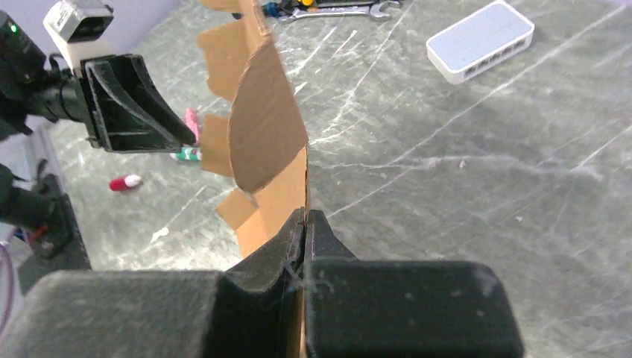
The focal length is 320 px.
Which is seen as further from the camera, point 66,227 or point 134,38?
point 134,38

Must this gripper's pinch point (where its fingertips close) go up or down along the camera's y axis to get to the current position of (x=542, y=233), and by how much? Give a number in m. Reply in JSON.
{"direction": "down", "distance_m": 0.033}

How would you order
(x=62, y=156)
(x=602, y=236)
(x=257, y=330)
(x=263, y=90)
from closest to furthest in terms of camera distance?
(x=257, y=330)
(x=263, y=90)
(x=602, y=236)
(x=62, y=156)

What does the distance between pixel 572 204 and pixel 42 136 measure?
0.98 metres

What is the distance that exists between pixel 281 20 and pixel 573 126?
1.559ft

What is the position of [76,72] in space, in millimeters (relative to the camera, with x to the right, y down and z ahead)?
(-259, -110, 337)

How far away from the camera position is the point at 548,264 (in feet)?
0.92

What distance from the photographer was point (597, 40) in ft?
1.15

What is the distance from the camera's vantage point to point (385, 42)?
18.22 inches

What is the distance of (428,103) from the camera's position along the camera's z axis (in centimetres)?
39.5

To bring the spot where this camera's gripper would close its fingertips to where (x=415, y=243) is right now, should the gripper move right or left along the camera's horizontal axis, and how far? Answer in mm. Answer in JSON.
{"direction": "right", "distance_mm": 101}

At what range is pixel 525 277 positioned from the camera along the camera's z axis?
0.28m

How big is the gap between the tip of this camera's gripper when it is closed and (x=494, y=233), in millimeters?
235

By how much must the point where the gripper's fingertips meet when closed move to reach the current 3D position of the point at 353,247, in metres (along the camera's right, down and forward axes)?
(0.040, 0.057, 0.202)

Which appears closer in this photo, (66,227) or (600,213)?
(600,213)

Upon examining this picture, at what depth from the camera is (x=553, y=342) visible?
25.8 cm

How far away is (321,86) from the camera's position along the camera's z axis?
1.549ft

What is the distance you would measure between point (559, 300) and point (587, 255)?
46 mm

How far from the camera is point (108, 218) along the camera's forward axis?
0.53m

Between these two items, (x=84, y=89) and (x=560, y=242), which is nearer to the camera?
(x=560, y=242)

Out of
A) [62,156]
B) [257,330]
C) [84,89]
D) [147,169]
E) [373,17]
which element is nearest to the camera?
[257,330]

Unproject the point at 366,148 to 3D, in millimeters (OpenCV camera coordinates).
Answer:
(55, -36, 400)

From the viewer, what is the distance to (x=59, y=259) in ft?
1.72

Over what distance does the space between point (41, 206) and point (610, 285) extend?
783 mm

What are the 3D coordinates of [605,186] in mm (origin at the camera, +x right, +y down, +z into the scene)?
(257, 8, 289)

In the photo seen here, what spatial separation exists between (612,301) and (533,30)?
0.934 ft

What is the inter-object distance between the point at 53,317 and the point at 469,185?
35.3cm
